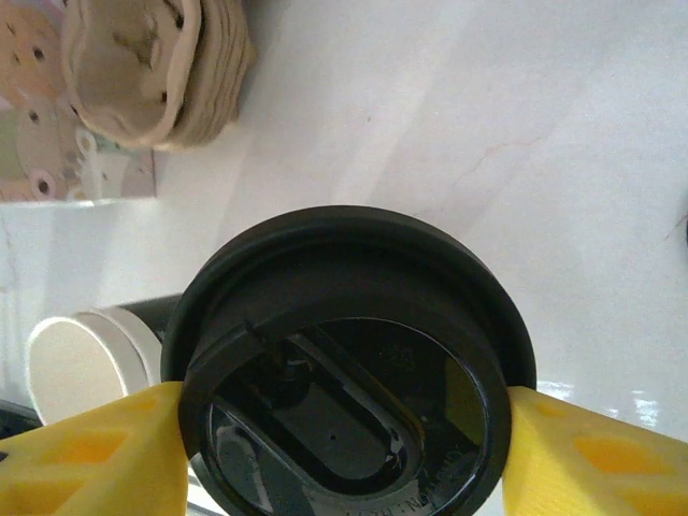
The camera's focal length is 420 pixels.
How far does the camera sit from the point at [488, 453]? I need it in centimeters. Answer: 8.6 centimeters
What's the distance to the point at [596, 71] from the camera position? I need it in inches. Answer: 8.7 inches
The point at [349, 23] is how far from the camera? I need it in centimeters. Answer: 26.8 centimeters
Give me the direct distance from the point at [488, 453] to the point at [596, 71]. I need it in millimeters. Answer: 219 millimeters
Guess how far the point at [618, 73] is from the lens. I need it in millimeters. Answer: 217 millimeters
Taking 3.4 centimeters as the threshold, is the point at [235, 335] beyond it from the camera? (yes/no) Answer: yes
